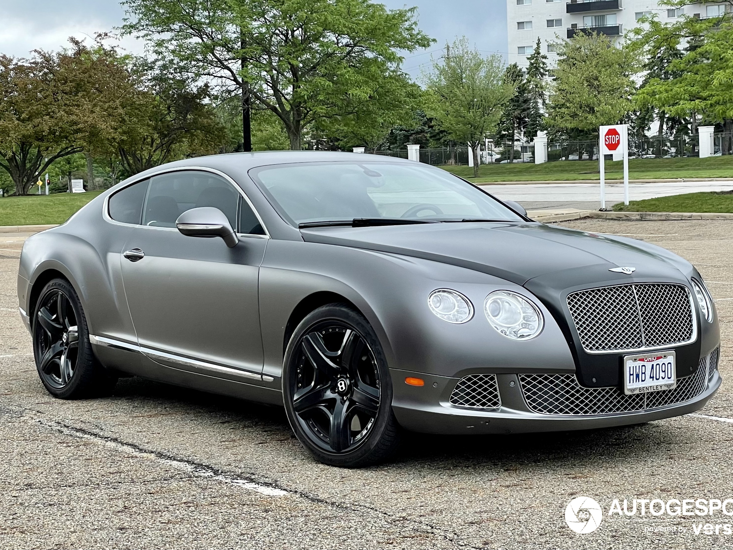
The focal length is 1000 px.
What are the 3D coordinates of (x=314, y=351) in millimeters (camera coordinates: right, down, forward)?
(-243, 354, 4636)

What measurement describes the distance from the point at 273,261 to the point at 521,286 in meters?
1.33

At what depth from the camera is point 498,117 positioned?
72088mm

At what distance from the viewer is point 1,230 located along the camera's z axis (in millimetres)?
30221

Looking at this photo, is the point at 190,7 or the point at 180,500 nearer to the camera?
the point at 180,500

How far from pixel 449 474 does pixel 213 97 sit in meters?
40.1

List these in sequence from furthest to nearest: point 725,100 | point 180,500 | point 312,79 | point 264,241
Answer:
point 312,79 → point 725,100 → point 264,241 → point 180,500

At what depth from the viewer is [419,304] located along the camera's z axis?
4.25 metres

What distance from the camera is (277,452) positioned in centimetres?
494

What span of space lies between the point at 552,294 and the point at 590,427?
610mm

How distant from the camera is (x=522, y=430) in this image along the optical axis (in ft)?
14.1

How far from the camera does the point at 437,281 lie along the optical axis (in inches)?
170

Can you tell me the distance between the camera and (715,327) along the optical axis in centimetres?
488

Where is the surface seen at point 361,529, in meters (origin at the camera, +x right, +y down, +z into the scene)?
(-0.02, 0.95, 3.73)

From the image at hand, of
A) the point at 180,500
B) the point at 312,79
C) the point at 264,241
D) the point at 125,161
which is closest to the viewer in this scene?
the point at 180,500

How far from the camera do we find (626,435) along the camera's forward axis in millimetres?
5144

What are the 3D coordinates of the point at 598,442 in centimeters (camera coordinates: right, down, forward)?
(116, 84, 498)

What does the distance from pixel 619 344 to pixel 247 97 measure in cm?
3780

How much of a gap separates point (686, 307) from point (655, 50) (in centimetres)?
2647

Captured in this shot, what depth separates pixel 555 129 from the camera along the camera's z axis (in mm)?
79853

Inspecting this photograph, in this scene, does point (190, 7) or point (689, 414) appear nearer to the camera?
point (689, 414)

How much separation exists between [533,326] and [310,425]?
3.92 ft

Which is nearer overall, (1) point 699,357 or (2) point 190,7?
(1) point 699,357
